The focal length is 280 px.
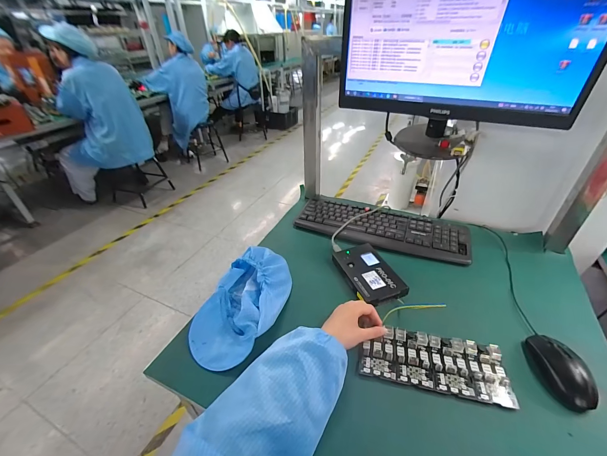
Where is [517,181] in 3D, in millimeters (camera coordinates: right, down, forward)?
(554, -120, 721)

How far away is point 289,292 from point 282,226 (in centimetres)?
23.4

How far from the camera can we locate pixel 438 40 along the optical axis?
503mm

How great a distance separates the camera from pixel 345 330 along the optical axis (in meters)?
0.455

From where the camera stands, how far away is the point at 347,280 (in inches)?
23.68

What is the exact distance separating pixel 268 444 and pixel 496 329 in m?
0.443

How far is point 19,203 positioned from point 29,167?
321 mm

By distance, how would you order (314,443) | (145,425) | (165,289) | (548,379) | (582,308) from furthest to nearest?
1. (165,289)
2. (145,425)
3. (582,308)
4. (548,379)
5. (314,443)

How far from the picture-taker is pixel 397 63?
54.9 cm

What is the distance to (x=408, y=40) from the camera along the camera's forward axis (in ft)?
1.709

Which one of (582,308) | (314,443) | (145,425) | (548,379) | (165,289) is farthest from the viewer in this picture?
(165,289)

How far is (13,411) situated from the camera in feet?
3.419

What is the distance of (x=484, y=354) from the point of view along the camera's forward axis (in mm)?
467

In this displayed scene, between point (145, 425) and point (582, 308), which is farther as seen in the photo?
point (145, 425)

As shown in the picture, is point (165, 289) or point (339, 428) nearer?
point (339, 428)

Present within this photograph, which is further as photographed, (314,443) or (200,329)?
(200,329)

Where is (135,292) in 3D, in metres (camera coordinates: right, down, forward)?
(-0.914, 0.352, 1.512)

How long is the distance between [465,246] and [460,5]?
47.8 centimetres

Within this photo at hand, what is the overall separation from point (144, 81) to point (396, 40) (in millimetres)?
2287

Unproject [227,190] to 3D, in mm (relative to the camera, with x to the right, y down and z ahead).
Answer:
(-631, -315, 2312)

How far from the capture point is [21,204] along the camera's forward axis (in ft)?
5.485

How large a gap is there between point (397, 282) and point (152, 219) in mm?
1976

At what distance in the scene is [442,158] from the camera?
589 millimetres
